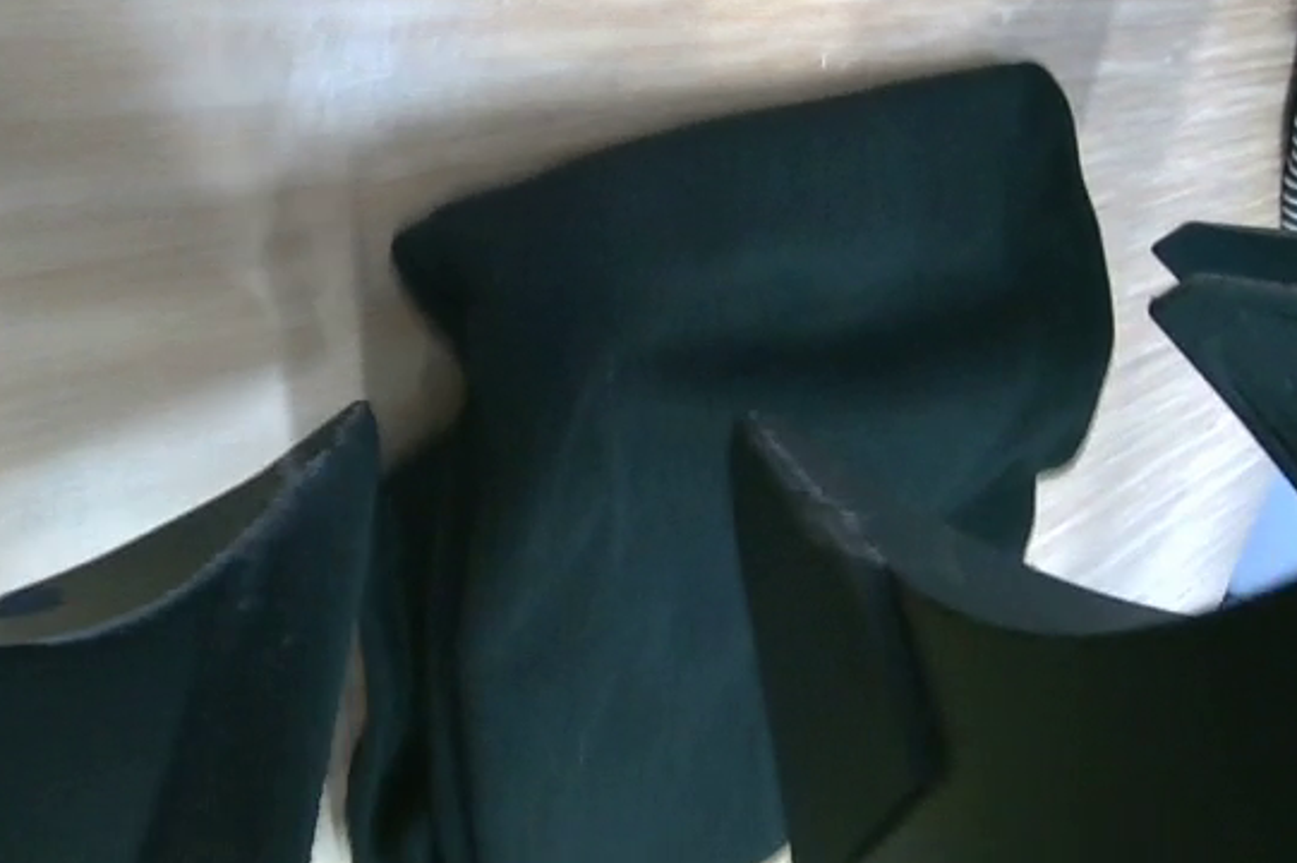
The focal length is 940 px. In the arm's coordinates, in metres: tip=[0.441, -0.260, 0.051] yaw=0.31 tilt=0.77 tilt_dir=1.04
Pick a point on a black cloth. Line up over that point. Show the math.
Black cloth: pixel (871, 269)
Where the gripper would land: (513, 392)
Gap right in the picture ≈ 0.094 m
Gap up in the picture ≈ 0.002 m
Picture right, in the arm's axes = (cos(yaw), sin(yaw)) = (cos(0.31), sin(0.31)) = (0.952, 0.305)
Picture up, in the arm's axes = (-sin(yaw), cos(yaw)) = (-0.305, 0.952)
Move = gap right × picture right + gap up × picture up = 0.094 × (0.952, 0.305) + 0.002 × (-0.305, 0.952) = (0.089, 0.031) m
Target = tip + move = (0.441, -0.260) + (0.089, 0.031) = (0.530, -0.229) m
Distance to move = √(0.089² + 0.031²) = 0.094 m
Lined up before the move (within 0.02 m)? 0.094 ≥ 0.02, so no
